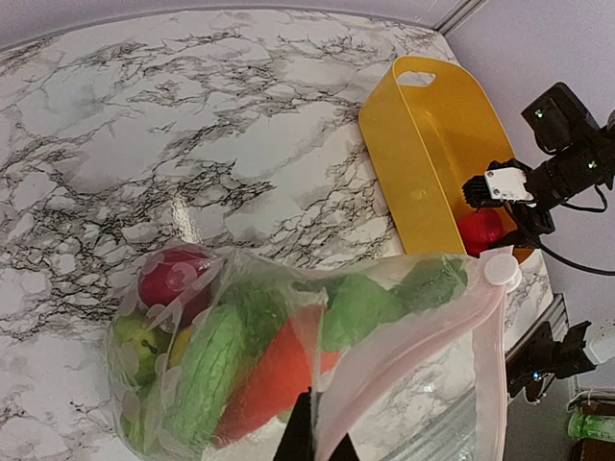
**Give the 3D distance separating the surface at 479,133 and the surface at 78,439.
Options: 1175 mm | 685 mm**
685 mm

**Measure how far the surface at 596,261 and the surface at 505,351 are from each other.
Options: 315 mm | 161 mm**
315 mm

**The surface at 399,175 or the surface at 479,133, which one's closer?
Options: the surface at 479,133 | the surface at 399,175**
the surface at 399,175

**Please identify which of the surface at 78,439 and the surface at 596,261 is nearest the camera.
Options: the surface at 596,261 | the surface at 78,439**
the surface at 78,439

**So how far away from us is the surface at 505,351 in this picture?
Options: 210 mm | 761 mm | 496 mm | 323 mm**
496 mm

